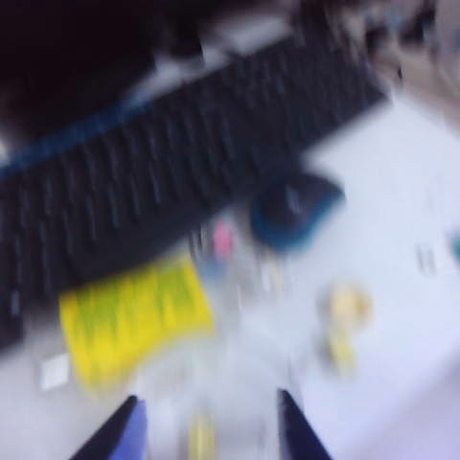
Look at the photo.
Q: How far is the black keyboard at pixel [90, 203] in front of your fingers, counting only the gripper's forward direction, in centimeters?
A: 23.5 centimeters.
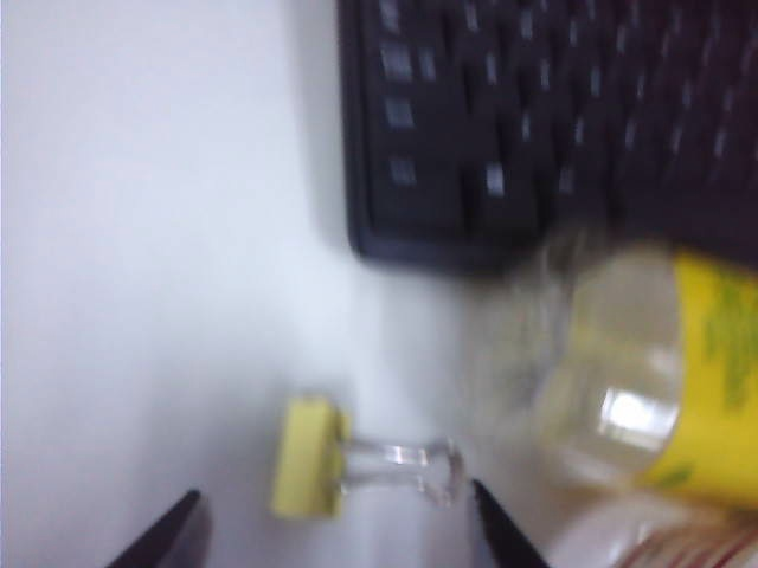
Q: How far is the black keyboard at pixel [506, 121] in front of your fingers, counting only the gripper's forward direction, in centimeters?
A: 10.3 centimeters.
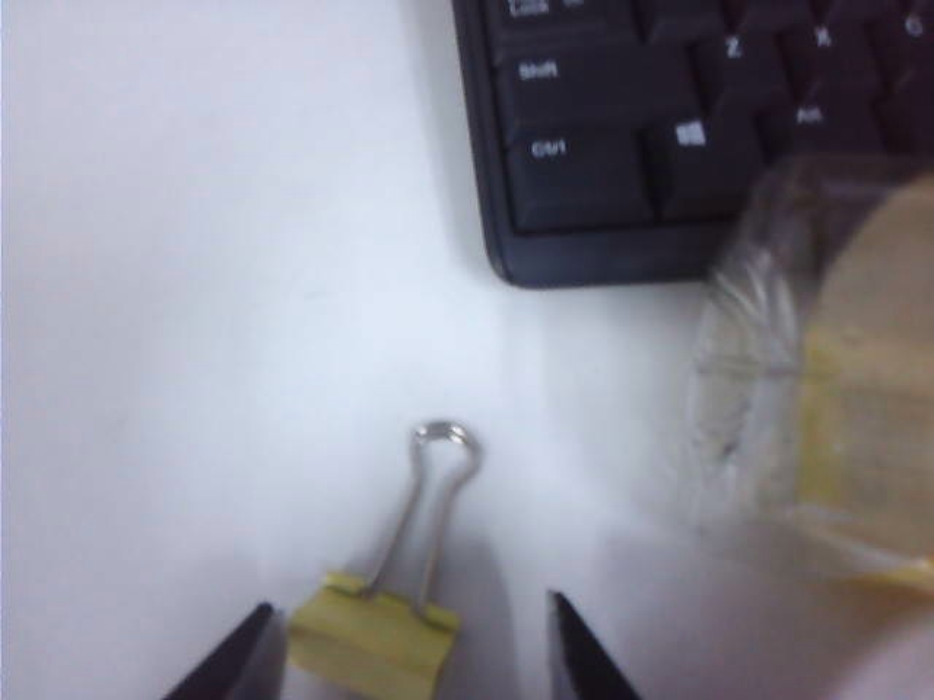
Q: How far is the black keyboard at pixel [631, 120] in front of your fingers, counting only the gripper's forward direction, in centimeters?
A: 7.7 centimeters.
